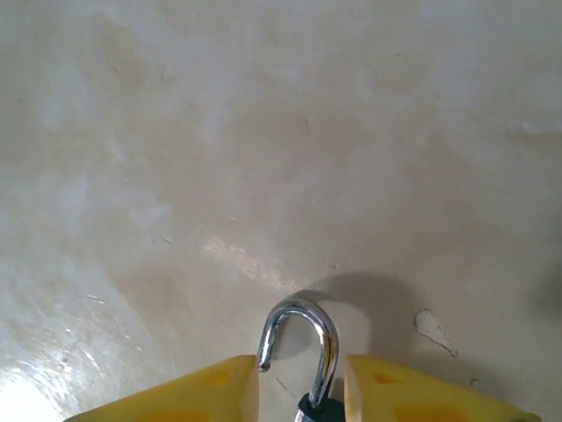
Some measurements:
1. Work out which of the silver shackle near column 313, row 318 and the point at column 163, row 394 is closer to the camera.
The point at column 163, row 394 is the nearer one.
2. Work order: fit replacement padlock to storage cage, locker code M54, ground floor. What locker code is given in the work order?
M54
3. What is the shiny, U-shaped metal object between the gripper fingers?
A padlock shackle or metal hook
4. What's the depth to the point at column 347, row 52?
10 centimetres from the camera.
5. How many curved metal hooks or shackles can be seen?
There is one curved metal shackle.
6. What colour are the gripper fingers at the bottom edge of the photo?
The gripper fingers are yellow.
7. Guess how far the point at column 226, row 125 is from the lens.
Somewhere near 11 centimetres.
